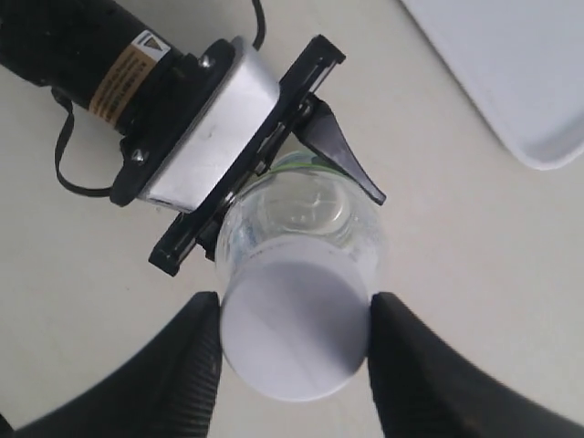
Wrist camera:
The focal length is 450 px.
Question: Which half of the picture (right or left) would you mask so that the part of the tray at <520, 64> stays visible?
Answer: Left

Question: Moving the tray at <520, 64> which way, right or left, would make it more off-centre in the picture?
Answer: Right

